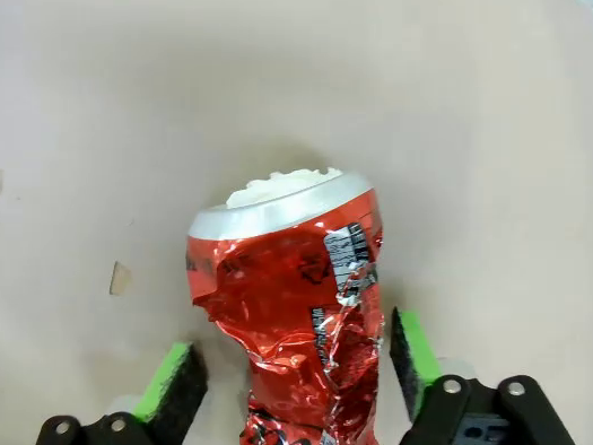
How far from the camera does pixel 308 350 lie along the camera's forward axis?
10.7cm

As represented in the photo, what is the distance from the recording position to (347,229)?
0.314 feet

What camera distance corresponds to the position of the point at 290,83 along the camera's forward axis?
13.1 centimetres

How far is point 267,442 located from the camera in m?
0.12

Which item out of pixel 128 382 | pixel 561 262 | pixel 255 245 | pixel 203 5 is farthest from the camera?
pixel 561 262

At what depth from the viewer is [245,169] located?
5.29 inches

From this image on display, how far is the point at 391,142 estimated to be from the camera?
5.57 inches

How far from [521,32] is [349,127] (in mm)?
91

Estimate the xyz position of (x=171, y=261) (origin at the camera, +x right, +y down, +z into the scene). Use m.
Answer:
(-0.043, 0.013, 0.136)

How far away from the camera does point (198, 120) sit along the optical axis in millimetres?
128

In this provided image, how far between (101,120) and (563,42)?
196mm

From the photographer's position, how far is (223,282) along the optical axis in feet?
0.33

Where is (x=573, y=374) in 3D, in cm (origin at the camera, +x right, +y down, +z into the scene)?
(16.2, 8.7, 18.8)

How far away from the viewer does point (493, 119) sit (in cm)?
14.7

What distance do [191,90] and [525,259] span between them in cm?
15.3

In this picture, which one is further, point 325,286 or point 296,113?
point 296,113

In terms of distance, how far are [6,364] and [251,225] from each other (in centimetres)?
12.8

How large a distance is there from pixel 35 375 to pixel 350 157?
150 millimetres

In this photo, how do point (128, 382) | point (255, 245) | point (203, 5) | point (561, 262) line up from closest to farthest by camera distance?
point (255, 245) < point (203, 5) < point (128, 382) < point (561, 262)

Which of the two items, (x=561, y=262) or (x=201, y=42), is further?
(x=561, y=262)

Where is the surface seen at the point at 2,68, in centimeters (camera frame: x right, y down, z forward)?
(-10.3, -5.6, 11.1)

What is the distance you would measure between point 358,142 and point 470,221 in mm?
57

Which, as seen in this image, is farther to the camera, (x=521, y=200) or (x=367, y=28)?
(x=521, y=200)
